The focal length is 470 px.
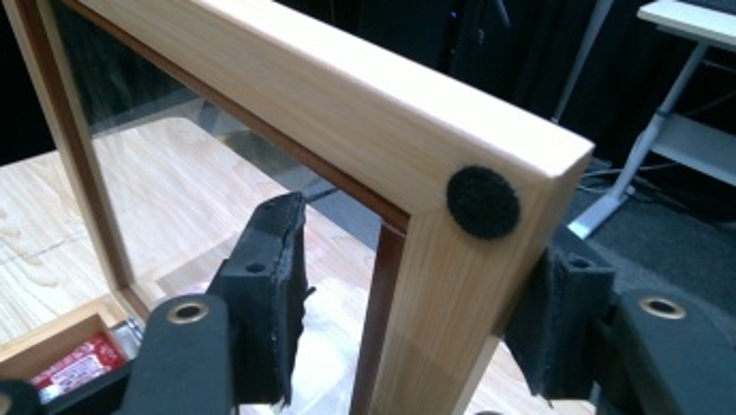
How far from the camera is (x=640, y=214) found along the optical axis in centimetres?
178.1

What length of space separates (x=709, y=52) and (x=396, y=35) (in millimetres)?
956

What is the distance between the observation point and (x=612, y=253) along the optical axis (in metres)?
1.58

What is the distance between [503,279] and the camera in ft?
0.21

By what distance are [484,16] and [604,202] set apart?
834mm

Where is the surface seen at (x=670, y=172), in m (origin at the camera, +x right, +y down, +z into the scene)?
(1.171, -0.138, 1.822)

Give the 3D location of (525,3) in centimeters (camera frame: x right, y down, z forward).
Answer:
(55.8, -72.8, 164.5)

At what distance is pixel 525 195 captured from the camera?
0.06 m

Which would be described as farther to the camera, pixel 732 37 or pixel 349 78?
pixel 732 37

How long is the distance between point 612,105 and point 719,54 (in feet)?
1.52

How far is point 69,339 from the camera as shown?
0.28m

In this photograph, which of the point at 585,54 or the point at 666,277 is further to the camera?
the point at 585,54

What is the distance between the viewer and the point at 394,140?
0.07 meters

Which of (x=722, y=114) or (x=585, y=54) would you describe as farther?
(x=585, y=54)

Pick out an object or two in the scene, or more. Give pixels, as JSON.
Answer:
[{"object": "raised lid", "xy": [255, 56]}]

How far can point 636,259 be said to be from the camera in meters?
1.57

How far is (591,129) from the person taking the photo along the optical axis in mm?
1950

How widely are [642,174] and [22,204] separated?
202.9 centimetres
